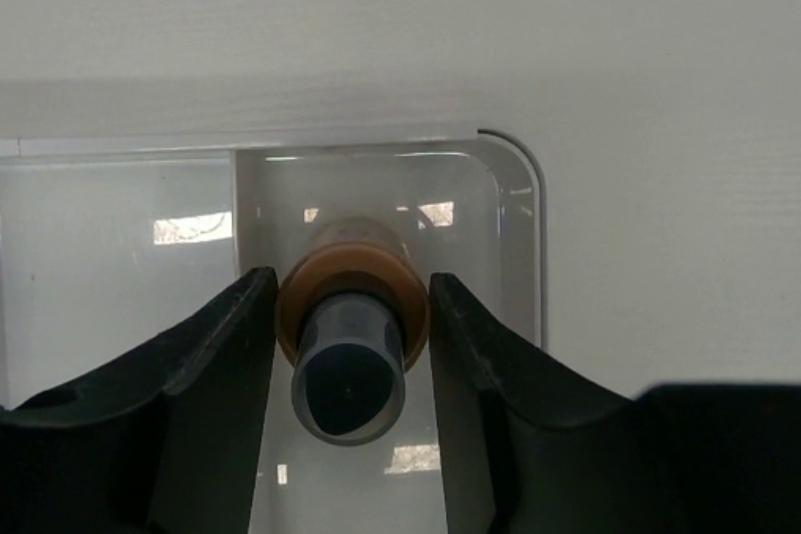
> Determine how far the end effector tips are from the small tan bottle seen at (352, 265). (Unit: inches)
0.8 inches
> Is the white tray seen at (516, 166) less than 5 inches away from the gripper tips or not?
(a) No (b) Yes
(b) Yes
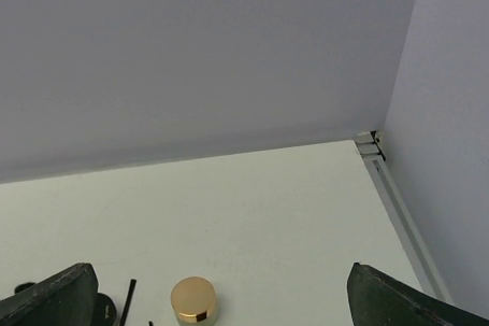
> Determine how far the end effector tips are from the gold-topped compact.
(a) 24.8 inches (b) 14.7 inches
(b) 14.7 inches
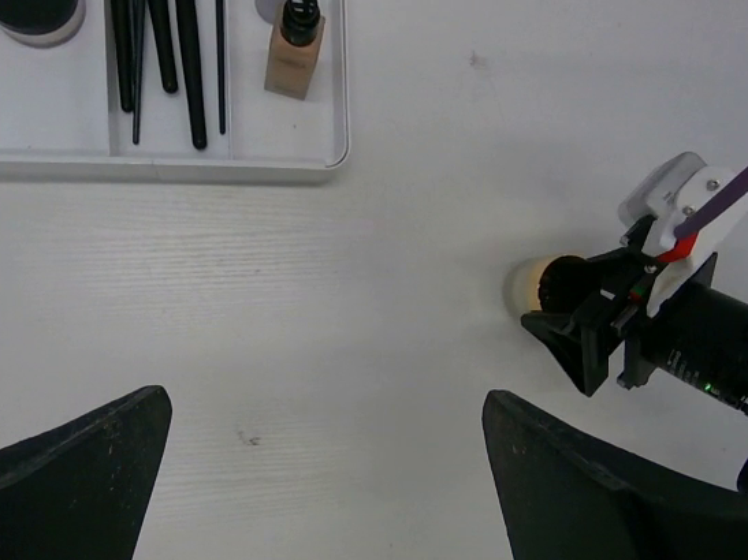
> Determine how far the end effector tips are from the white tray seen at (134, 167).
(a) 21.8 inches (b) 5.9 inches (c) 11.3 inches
(c) 11.3 inches
